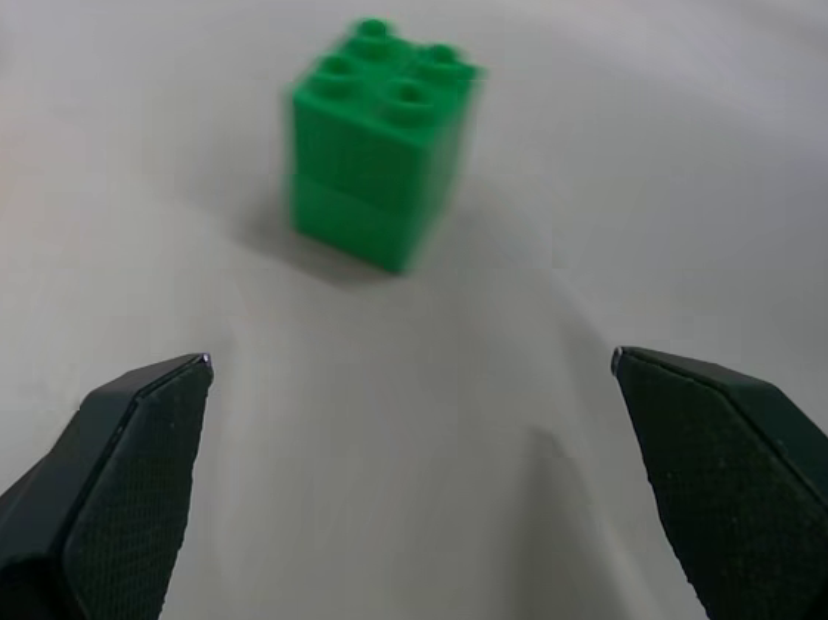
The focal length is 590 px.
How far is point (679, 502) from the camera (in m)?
0.081
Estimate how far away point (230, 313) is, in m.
0.137
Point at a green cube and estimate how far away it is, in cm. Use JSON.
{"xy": [381, 104], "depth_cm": 12.0}
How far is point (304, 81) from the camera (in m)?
0.124
